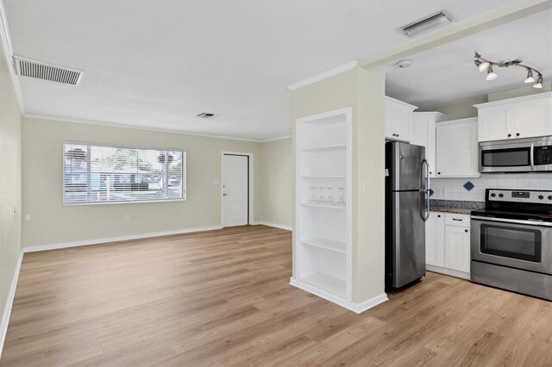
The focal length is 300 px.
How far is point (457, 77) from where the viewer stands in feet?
11.3

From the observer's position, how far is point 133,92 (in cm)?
395

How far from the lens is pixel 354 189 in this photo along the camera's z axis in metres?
3.02

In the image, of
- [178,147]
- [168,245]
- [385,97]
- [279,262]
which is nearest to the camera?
[385,97]

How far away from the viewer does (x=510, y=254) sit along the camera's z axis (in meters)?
3.52

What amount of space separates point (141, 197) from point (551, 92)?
274 inches

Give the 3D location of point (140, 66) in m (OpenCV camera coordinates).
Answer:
(-1.39, -1.20, 3.09)

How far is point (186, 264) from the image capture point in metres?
4.58

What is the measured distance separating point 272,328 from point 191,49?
102 inches

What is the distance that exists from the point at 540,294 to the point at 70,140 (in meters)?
7.48

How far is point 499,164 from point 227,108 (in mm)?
3907

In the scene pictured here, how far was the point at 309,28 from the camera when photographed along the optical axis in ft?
7.65

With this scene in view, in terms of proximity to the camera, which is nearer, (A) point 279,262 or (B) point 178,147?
(A) point 279,262

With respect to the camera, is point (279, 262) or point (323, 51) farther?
point (279, 262)

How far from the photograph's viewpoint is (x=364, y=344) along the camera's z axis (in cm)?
240

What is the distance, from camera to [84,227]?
588 centimetres

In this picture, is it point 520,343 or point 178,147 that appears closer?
point 520,343

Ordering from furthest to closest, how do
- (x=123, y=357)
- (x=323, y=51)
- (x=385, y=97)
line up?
(x=385, y=97) > (x=323, y=51) > (x=123, y=357)

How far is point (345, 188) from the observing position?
11.1 feet

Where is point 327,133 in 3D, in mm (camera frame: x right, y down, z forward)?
(624, -613, 3660)

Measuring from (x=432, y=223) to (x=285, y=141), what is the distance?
447cm

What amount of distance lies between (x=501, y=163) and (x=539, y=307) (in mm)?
1724

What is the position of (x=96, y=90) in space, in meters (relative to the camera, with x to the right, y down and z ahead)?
(-2.29, -1.19, 3.84)
